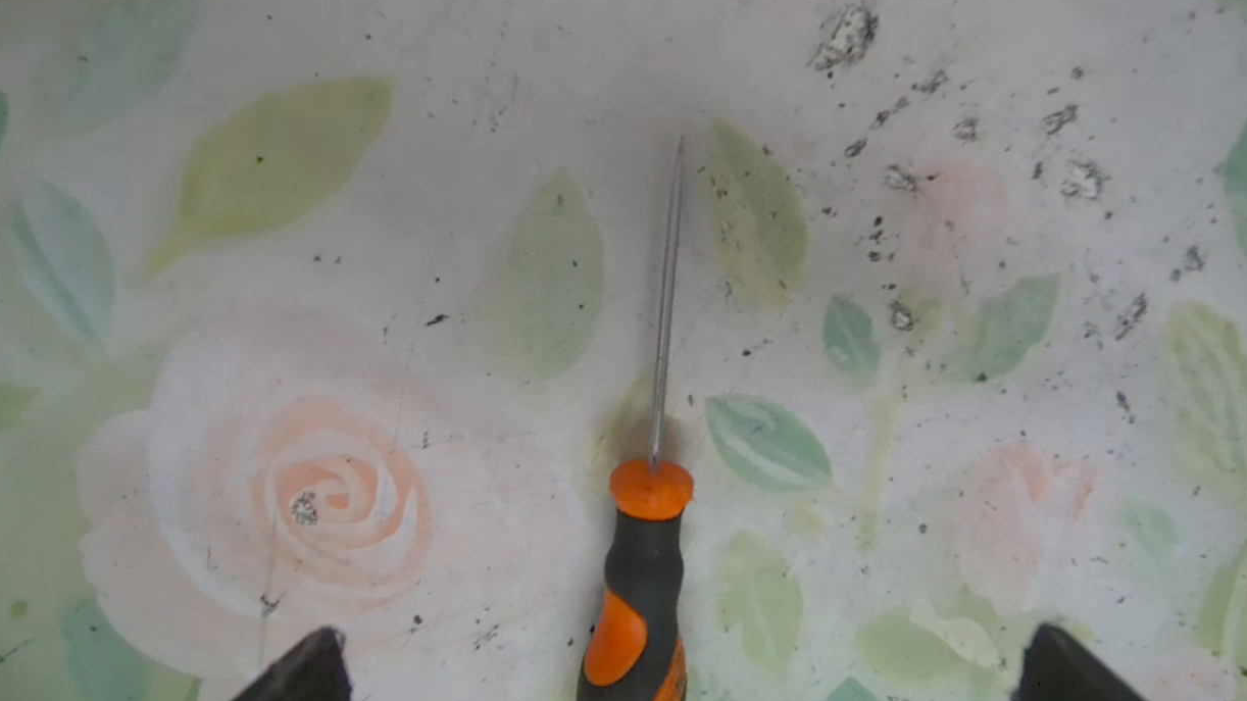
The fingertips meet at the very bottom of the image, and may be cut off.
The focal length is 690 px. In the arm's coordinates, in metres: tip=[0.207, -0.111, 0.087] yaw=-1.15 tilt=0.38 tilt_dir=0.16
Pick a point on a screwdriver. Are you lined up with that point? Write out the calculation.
Screwdriver: at (635, 659)
Spot straight below the gripper: (659, 497)
Gap right in the image ≈ -0.007 m
Gap up in the image ≈ -0.034 m
Image right, in the arm's axes = (cos(yaw), sin(yaw)) = (cos(-1.15), sin(-1.15)) = (0.408, -0.913)
Image up, in the arm's axes = (-sin(yaw), cos(yaw)) = (0.913, 0.408)
Move = gap right * image right + gap up * image up = -0.007 * (0.408, -0.913) + (-0.034) * (0.913, 0.408) = (-0.034, -0.007) m
Goal = tip + move = (0.207, -0.111) + (-0.034, -0.007) = (0.173, -0.118) m
Length of the move = sqrt((-0.034)^2 + (-0.007)^2) = 0.035 m
Lined up (within 0.02 m)? 0.035 >= 0.02, so no
